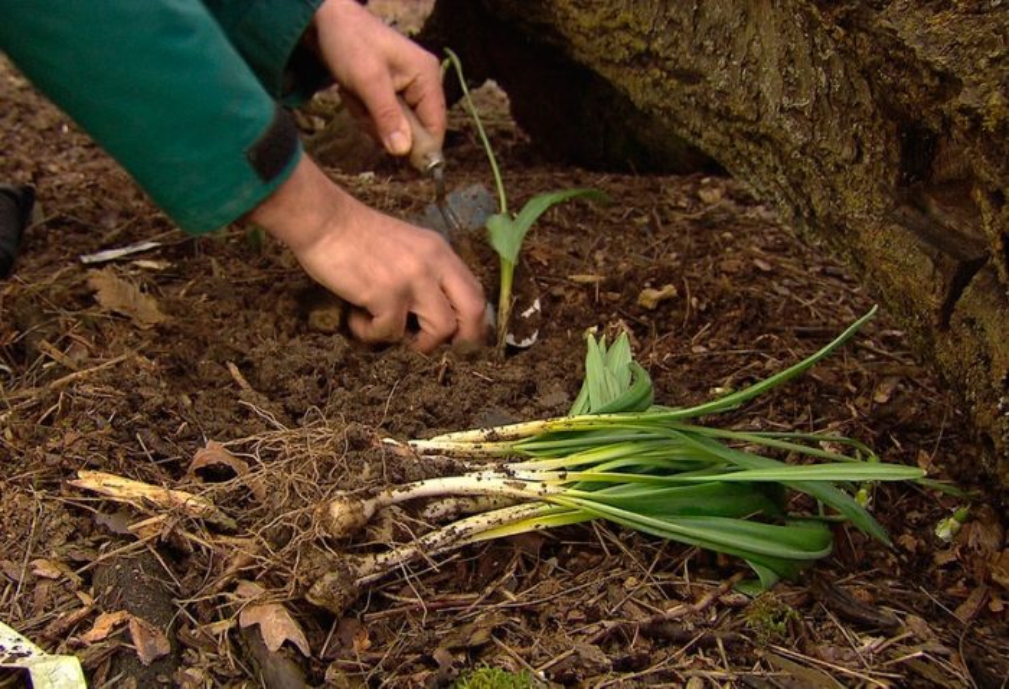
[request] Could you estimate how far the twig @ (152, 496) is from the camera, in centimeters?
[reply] 73.5 cm
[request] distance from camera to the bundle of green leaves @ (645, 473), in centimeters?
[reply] 77.2 cm
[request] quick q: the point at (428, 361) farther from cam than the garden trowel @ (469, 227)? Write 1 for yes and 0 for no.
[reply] 0
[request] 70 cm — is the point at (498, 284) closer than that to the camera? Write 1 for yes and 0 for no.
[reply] 0
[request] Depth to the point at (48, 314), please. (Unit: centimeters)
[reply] 89.7 cm
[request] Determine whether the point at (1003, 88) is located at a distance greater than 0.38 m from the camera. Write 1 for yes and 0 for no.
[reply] 1
